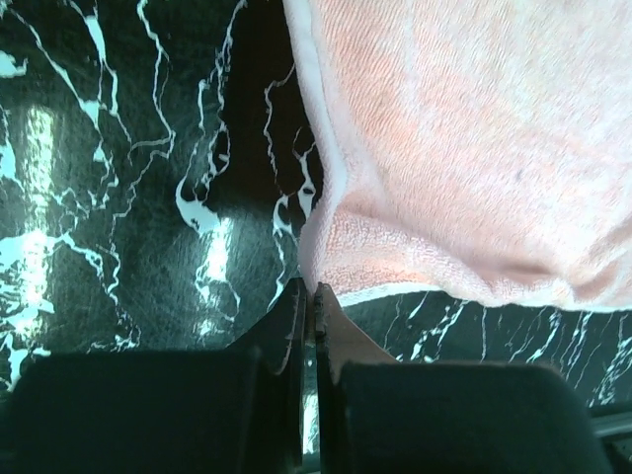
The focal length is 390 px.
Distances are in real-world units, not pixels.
Can you measure the spot at pixel (287,68) to the spot at pixel (140,104)? ~3.0 inches
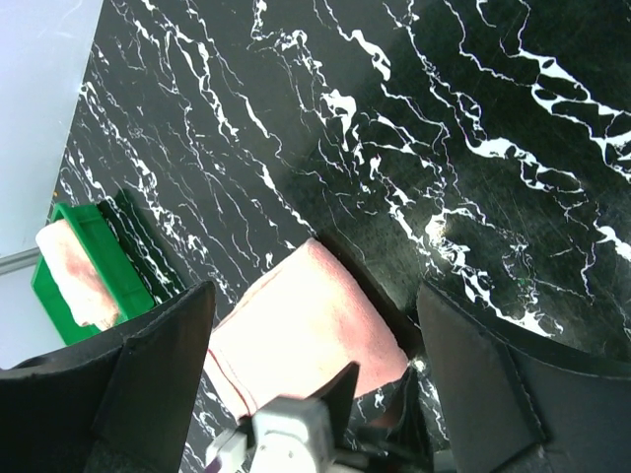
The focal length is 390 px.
Can you measure the spot at pixel (128,267) to the spot at pixel (39,209)? ~12.8 inches
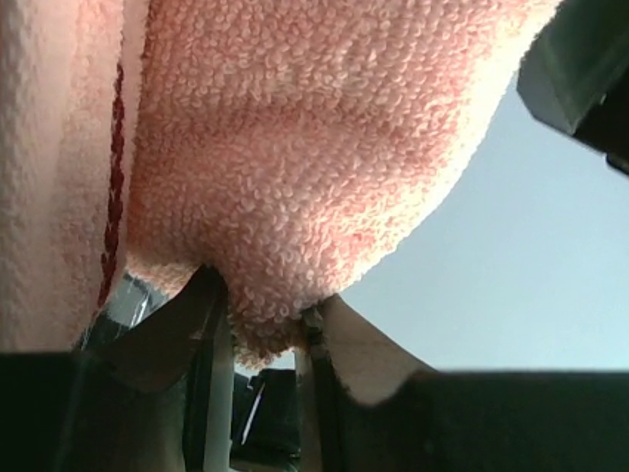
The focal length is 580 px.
Can you measure the spot at pixel (378,311) to the spot at pixel (449,104)? ~27.6 inches
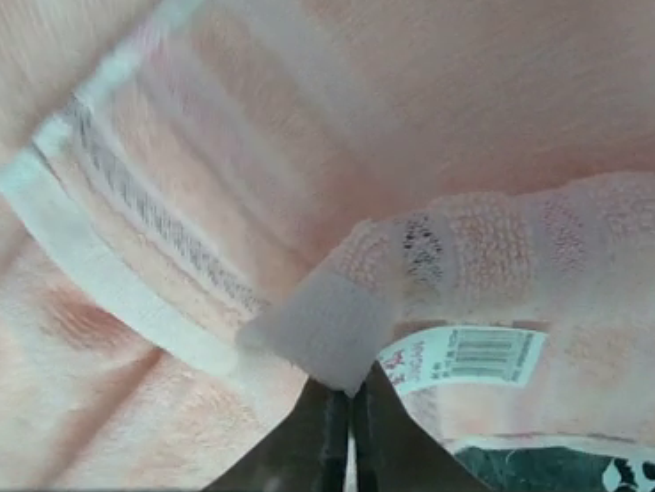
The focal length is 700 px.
Can you measure the spot at pixel (455,38) to the spot at pixel (576,116)? ~1.4 inches
